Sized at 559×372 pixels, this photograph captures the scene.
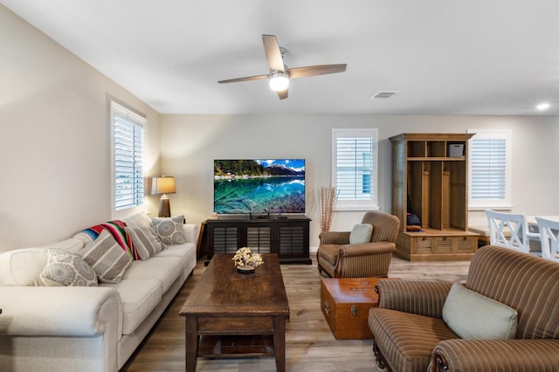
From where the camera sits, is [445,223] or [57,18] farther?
[445,223]

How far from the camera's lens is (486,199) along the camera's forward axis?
5.07 metres

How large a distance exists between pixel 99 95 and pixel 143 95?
856 millimetres

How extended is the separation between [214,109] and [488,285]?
424cm

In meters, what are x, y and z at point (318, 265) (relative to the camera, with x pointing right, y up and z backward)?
(0.56, -1.15, -3.88)

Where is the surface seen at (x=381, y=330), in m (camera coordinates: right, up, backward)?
(0.65, -0.92, -1.72)

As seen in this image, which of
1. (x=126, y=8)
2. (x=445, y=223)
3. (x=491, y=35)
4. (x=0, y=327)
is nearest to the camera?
(x=0, y=327)

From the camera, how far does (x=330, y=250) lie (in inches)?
139

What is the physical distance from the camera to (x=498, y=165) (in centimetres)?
507

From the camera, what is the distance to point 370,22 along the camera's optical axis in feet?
6.88

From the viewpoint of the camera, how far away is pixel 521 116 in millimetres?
5094

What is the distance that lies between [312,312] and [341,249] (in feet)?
2.63

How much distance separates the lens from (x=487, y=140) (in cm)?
507

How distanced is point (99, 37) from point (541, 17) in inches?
139

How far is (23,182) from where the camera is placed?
83.4 inches

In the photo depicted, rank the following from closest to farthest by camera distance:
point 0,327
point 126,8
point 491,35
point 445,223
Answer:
point 0,327, point 126,8, point 491,35, point 445,223

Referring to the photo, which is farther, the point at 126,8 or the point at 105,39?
the point at 105,39

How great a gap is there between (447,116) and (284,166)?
3230 mm

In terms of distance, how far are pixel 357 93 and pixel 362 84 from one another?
13.4 inches

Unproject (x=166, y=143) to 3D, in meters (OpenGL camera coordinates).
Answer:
(-2.04, 0.76, -4.87)

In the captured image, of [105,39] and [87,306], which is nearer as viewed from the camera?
[87,306]

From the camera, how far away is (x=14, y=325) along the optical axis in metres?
1.45

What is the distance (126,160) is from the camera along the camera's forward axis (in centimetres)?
368
